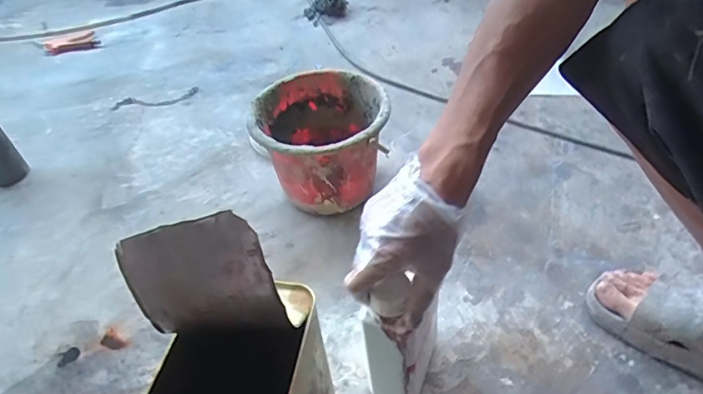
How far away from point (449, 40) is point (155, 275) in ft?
3.345

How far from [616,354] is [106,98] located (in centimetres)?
114.9

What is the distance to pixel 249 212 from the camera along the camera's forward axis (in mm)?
820

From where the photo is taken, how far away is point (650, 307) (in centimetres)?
58.4

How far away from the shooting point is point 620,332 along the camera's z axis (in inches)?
24.03

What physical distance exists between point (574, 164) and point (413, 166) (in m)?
0.525

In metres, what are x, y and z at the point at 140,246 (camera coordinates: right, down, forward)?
(-0.140, 0.033, 0.318)

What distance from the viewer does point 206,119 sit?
3.323 feet

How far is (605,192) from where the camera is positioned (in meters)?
0.789

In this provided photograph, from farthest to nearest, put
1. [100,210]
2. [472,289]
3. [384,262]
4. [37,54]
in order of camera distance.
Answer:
[37,54]
[100,210]
[472,289]
[384,262]

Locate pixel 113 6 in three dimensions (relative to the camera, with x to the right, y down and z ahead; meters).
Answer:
(-0.720, -0.578, 1.448)

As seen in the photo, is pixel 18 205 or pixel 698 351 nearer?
pixel 698 351

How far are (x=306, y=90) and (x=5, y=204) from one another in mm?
603

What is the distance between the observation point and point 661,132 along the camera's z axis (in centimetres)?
38.3

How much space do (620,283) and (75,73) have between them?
1255mm

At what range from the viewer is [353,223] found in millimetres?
792

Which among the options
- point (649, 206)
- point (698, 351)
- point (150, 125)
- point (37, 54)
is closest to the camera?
point (698, 351)

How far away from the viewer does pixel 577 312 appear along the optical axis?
0.648 m

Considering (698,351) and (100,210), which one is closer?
(698,351)

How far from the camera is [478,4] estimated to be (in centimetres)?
127.3

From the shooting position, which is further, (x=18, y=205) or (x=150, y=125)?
(x=150, y=125)

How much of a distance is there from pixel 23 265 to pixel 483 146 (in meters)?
0.755

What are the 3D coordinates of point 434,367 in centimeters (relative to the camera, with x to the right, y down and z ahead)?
(10.4, 21.5, 60.5)
